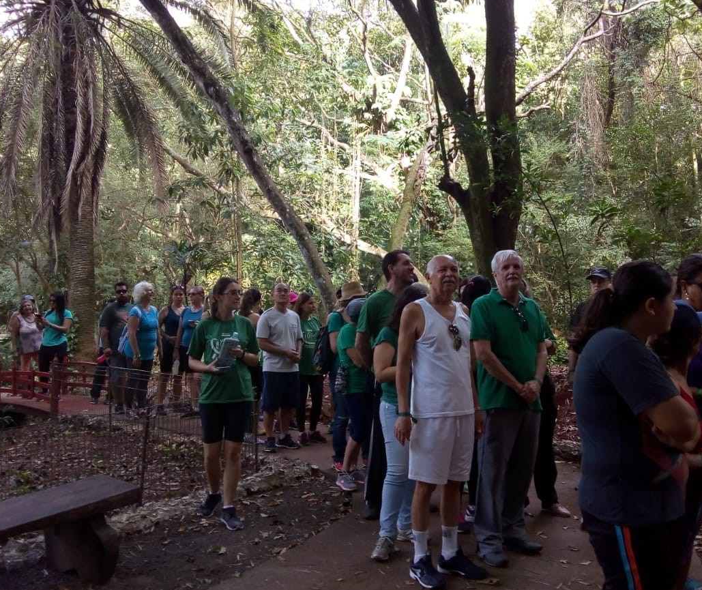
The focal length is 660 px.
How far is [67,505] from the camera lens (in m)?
3.97

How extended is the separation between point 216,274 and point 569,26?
1201 cm

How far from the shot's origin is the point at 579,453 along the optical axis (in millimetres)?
6836

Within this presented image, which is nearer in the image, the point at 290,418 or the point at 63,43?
the point at 290,418

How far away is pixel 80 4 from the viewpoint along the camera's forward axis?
45.2 ft

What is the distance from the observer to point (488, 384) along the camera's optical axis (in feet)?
14.1

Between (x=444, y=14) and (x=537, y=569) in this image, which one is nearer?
(x=537, y=569)

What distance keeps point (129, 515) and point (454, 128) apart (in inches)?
207

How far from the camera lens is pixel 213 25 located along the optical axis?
14146mm

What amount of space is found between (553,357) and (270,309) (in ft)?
24.6

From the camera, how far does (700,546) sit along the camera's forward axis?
4772 millimetres

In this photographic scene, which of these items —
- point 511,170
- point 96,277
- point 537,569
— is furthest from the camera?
point 96,277

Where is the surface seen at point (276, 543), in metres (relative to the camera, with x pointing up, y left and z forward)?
(-1.78, 0.53, 4.78)

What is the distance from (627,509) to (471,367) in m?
1.91

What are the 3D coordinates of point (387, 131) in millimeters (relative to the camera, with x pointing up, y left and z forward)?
(4238, -957, 17117)

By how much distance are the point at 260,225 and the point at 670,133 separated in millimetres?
10204

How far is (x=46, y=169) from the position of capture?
13695 mm

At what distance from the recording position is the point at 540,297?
53.1ft

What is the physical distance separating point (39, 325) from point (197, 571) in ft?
30.0

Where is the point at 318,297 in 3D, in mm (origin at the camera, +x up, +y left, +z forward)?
(-54, 885, 17879)

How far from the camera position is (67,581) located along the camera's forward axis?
13.4 ft

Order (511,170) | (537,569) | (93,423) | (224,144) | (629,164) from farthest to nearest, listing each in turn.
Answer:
(629,164) → (224,144) → (93,423) → (511,170) → (537,569)
